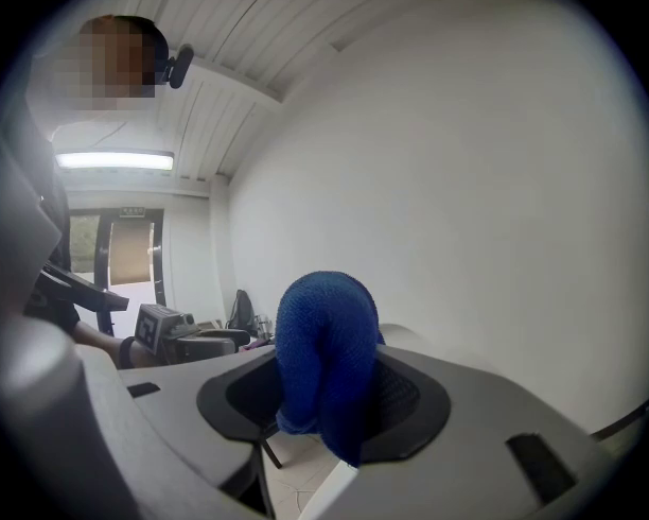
Please tell me whether the spot at 226,334 or the spot at 319,371 is farther from the camera.
the spot at 226,334
Range to the blue cloth at 323,338?
0.070m
The spot at 384,365 — depth?
0.067m
